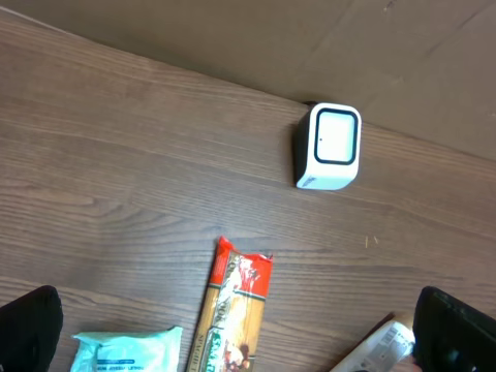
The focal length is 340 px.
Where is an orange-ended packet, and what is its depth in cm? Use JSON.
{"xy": [223, 350], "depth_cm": 42.8}
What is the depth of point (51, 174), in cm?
47.2
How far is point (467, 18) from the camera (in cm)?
40.1
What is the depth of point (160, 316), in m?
0.454
